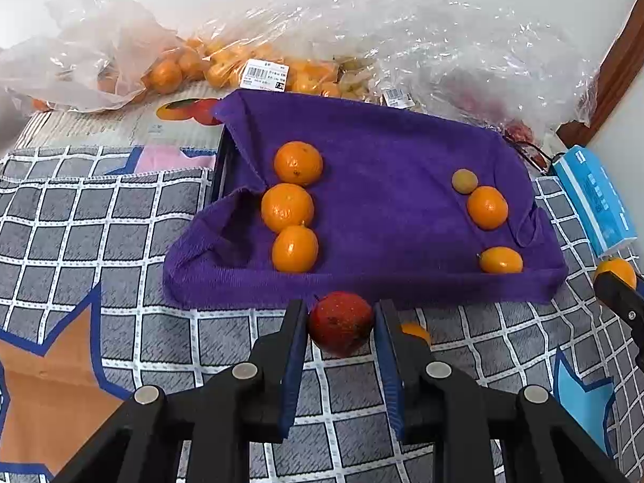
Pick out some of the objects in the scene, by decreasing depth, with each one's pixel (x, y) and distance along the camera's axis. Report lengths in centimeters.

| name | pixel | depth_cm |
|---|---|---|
| blue tissue pack | [608, 227] | 32.4 |
| purple towel | [390, 222] | 28.8 |

